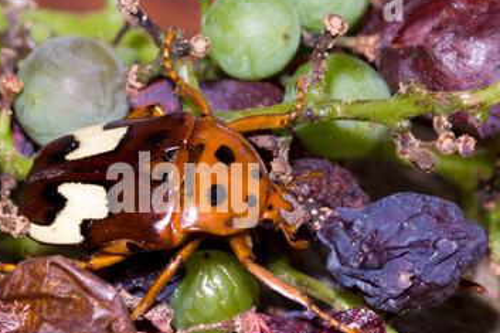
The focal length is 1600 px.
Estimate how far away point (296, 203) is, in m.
0.14
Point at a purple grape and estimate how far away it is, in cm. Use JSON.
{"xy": [401, 250], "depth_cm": 13.0}
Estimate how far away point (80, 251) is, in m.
0.14
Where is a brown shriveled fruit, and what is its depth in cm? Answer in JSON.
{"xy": [60, 328], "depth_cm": 12.2}
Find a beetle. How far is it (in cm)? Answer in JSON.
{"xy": [176, 226], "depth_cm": 13.6}
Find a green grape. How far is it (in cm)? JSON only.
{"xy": [70, 88], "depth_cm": 14.1}
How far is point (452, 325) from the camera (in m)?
0.16
